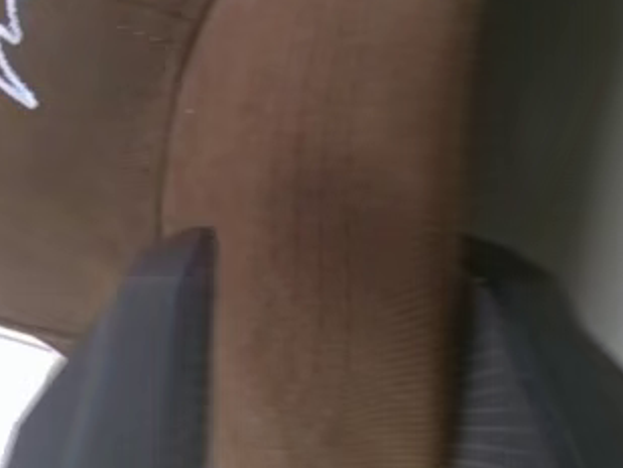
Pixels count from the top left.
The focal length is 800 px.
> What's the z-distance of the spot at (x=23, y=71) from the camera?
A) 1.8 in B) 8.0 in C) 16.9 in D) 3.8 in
B) 8.0 in
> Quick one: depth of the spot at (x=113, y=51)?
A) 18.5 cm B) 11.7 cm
A) 18.5 cm
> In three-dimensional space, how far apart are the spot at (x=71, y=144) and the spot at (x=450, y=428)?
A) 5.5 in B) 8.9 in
A) 5.5 in
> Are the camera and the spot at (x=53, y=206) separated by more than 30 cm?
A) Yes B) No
B) No
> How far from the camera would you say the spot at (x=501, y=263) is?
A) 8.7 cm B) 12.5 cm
A) 8.7 cm
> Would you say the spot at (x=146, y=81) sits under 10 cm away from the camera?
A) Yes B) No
B) No
